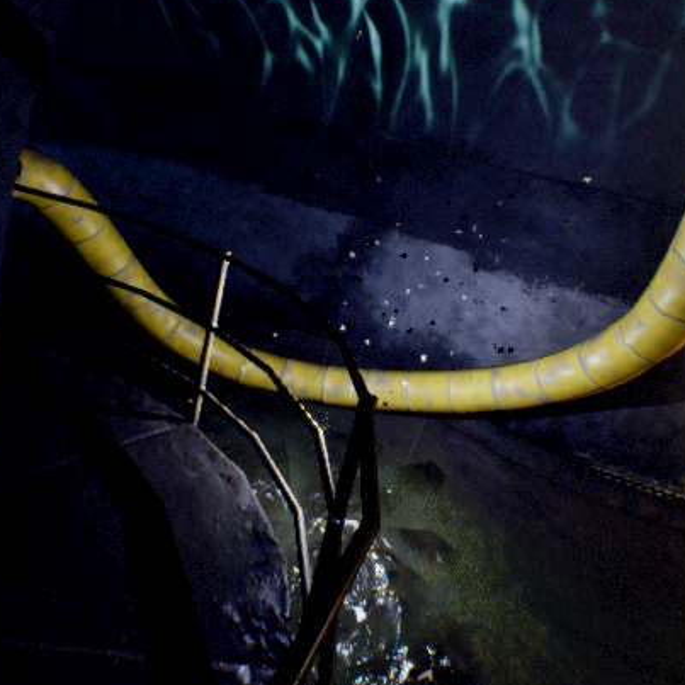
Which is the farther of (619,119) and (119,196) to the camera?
(119,196)

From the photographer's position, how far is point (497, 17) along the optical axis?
169 inches

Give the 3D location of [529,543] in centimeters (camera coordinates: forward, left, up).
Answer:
(492, -163, -170)

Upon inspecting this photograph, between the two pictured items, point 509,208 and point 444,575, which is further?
point 509,208

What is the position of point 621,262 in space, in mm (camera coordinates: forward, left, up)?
(4759, -2506, 731)

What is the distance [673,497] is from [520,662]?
2282mm

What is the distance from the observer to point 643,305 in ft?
12.8

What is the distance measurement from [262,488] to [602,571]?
2.92 meters

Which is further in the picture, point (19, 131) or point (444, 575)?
point (444, 575)

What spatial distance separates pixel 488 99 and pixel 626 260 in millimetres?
1965

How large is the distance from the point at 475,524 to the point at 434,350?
6.16 feet

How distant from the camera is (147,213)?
280 inches

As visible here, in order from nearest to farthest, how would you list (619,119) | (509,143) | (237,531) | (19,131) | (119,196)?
(19,131), (237,531), (619,119), (509,143), (119,196)

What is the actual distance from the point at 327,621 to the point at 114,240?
4.63 metres

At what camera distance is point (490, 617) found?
4.31 meters

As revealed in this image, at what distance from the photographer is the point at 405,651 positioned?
11.8ft

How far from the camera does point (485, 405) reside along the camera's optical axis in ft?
17.2

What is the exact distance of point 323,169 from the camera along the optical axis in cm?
632

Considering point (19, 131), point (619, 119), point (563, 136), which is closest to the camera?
point (19, 131)

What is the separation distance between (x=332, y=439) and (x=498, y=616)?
6.87ft

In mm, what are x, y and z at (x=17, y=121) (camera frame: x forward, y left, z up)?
(1737, 1065, 732)

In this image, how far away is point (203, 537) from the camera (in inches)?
117

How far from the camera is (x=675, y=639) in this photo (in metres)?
4.34
